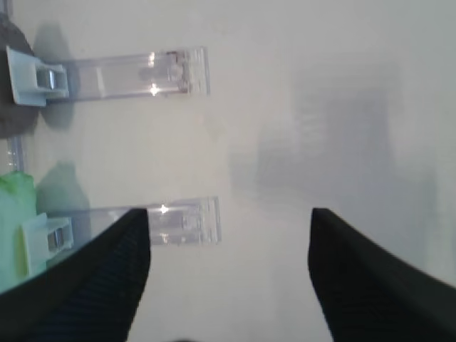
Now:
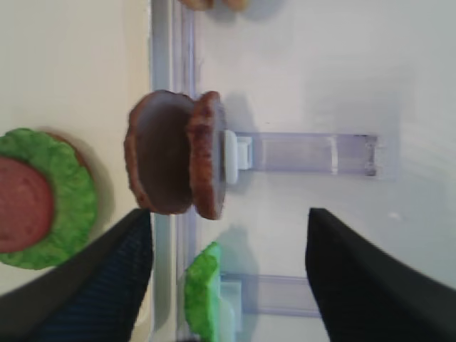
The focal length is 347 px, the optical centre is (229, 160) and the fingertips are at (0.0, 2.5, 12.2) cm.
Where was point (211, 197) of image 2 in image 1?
out of view
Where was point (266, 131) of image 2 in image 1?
[81, 58]
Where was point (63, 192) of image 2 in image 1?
out of view
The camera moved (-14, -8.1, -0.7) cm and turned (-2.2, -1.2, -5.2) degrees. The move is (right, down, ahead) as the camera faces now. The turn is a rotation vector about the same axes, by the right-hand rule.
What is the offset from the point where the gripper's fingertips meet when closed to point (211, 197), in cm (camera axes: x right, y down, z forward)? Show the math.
In image 1: out of view, so can't triangulate
Estimated depth ≈ 21.3 cm
Right of the camera = (x - centre x) · depth / focal length = (211 - 229) · 21.3 / 347 = -1.1 cm
Down from the camera = (y - centre y) · depth / focal length = (197 - 160) · 21.3 / 347 = 2.3 cm
From the fingertips = (right, down, depth) - fingertips = (-1.1, 2.3, 21.3) - (0.0, 2.5, 12.2) = (-1.1, -0.2, 9.1) cm
Is that point where the fingertips would close? no
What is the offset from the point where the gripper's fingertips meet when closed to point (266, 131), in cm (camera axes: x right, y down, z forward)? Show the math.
In image 1: (81, 58)
Lens distortion: small
Corrected for the turn = (81, 58) rotated by (2.2, 1.2, 5.2) degrees = (98, 31)
Disparity in x = 98 - 266 = -168 px
Pixels from centre = 98 - 229 = -131 px
Depth = (focal length · move right - pixels from centre · move ahead) / disparity = (347 · (-14) - (-131) · (-0.7)) / (-168) = (-4858 - 91.7) / (-168) = -4949.7 / (-168) = 29.5 cm
Right of the camera = (x - centre x) · depth / focal length = (266 - 229) · 29.5 / 347 = 3.1 cm
Down from the camera = (y - centre y) · depth / focal length = (131 - 160) · 29.5 / 347 = -2.5 cm
From the fingertips = (right, down, depth) - fingertips = (3.1, -2.5, 29.5) - (0.0, 2.5, 12.2) = (3.1, -5.0, 17.3) cm
Is that point where the fingertips would close? no
